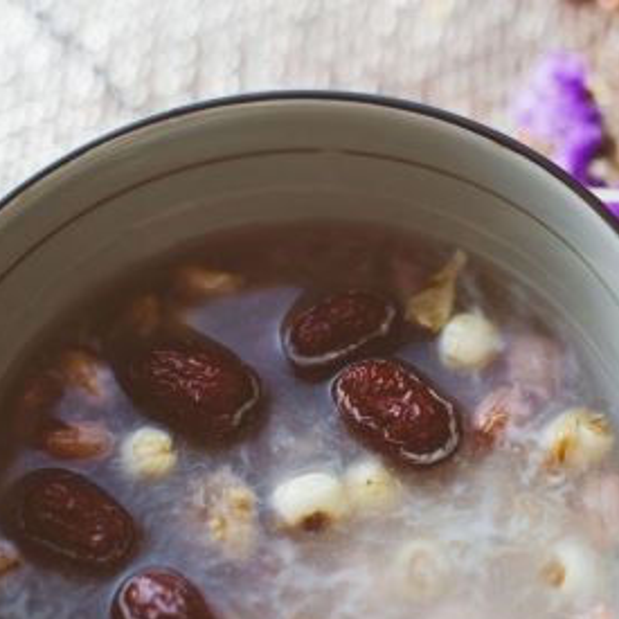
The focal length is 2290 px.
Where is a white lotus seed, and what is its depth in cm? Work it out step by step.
Pixel: (226, 512)
Edge pixels: (210, 473), (246, 557)
Apparent span = √((246 − 210)² + (557 − 473)²) = 91 px
Actual span ≈ 1.5 cm
Distance from the camera = focal length × actual span / apparent span = 2290 × 1.5 / 91 = 37.7 cm
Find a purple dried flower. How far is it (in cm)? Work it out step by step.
Pixel: (561, 113)
Edge pixels: (545, 59), (584, 181)
Apparent span = √((584 − 545)² + (181 − 59)²) = 128 px
Actual span ≈ 2.6 cm
Distance from the camera = focal length × actual span / apparent span = 2290 × 2.6 / 128 = 46.5 cm
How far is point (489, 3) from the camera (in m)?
0.485
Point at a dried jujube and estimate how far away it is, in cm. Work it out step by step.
Pixel: (190, 383)
Edge pixels: (111, 350), (257, 415)
Apparent span = √((257 − 111)² + (415 − 350)²) = 160 px
Actual span ≈ 2.7 cm
Distance from the camera = focal length × actual span / apparent span = 2290 × 2.7 / 160 = 38.6 cm
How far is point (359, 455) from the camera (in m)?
0.395
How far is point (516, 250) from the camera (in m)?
0.398
